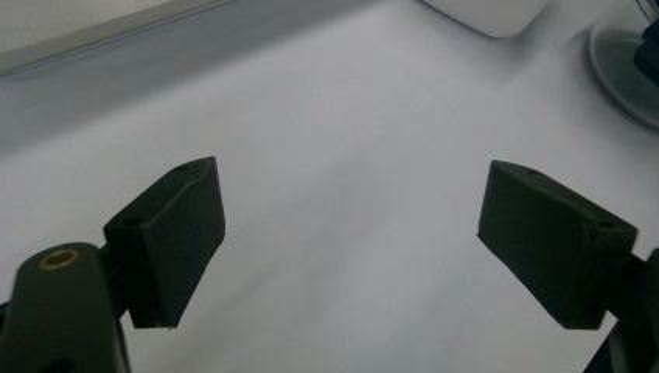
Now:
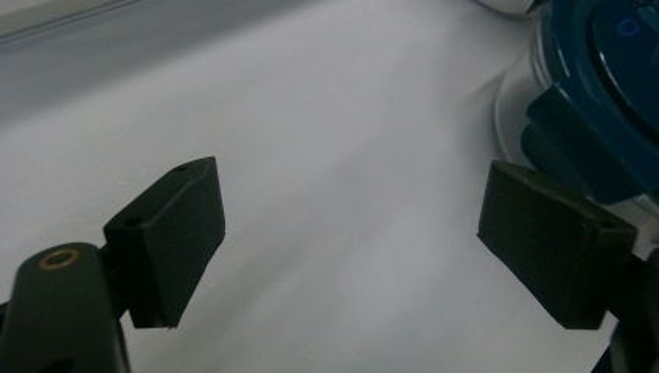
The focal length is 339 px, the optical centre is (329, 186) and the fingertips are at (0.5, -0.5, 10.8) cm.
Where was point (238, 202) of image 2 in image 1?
[239, 203]
